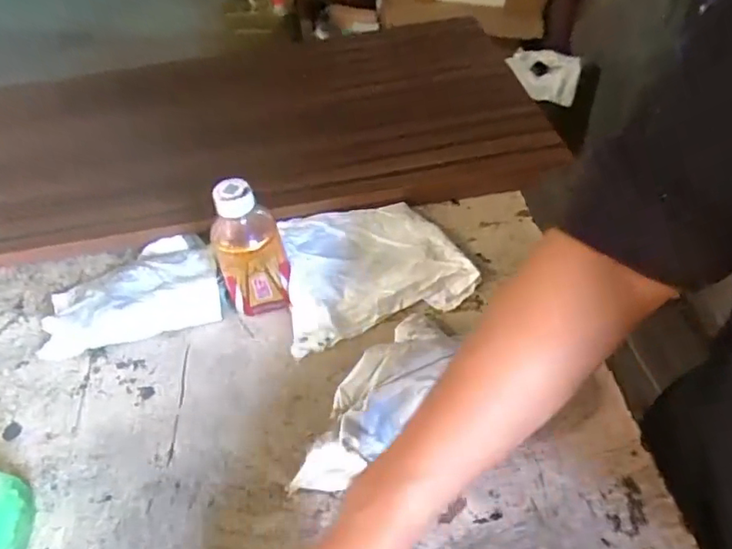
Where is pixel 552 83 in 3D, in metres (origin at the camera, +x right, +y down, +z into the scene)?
(0.637, -0.653, 1.883)

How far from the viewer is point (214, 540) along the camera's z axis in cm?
39.4

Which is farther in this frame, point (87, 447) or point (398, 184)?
point (398, 184)

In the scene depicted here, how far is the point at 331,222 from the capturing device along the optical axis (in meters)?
0.570

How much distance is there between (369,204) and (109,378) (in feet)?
1.009

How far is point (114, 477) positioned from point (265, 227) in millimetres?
234

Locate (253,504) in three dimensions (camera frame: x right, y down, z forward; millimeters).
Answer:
(-84, 171, 410)

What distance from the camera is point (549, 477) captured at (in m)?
0.409

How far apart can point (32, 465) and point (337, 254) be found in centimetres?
31.2

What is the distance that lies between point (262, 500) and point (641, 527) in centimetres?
27.0

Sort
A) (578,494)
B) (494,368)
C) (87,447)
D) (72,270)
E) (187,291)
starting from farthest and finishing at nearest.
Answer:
1. (72,270)
2. (187,291)
3. (87,447)
4. (578,494)
5. (494,368)

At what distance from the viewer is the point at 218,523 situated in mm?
401

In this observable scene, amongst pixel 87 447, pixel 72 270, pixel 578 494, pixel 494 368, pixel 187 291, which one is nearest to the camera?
pixel 494 368

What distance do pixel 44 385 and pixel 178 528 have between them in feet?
0.647

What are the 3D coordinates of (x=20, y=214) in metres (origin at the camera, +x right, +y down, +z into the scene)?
(-0.395, -0.068, 0.629)

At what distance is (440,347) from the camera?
17.62 inches

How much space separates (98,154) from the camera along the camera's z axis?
76.2cm

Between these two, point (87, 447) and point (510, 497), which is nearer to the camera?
point (510, 497)

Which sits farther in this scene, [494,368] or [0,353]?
[0,353]

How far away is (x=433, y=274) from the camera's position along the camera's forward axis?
0.529 m

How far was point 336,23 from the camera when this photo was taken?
2457 mm

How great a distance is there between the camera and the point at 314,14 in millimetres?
2310

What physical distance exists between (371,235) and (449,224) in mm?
90
